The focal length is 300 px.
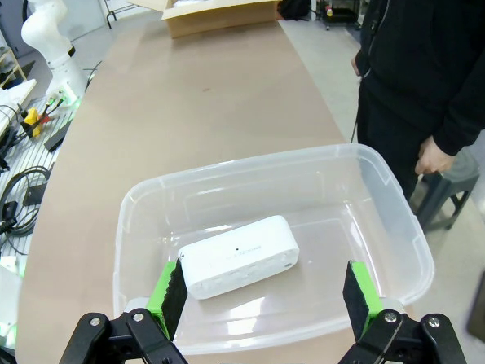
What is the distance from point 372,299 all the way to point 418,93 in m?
0.57

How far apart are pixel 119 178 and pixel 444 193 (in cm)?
119.8

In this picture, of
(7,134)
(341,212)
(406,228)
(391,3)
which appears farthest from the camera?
(7,134)

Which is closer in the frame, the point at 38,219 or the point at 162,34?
the point at 38,219

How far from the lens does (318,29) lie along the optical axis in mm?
2755

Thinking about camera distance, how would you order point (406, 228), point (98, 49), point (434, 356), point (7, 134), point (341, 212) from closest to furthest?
point (434, 356) < point (406, 228) < point (341, 212) < point (7, 134) < point (98, 49)

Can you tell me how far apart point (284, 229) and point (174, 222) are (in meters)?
0.16

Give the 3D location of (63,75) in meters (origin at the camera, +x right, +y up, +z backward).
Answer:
(-0.649, 0.384, -0.885)

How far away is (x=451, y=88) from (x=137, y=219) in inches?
23.83

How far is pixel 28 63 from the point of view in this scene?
10.836 ft

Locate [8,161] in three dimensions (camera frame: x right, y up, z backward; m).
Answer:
(-0.862, 0.077, -0.840)

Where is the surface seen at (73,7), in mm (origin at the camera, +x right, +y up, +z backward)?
(-2573, 2658, -3384)

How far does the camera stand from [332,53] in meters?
2.40

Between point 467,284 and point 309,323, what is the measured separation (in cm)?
132.7

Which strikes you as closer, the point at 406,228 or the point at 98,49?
the point at 406,228

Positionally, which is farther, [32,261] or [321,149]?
[32,261]

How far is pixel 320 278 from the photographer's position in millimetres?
358

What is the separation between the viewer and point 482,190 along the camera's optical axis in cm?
137.6

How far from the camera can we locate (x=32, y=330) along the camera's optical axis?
0.34 meters

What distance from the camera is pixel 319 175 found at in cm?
38.5

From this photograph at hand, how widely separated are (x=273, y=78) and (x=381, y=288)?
0.50 metres

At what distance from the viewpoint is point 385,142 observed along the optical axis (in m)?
0.67

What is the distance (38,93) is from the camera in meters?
2.69
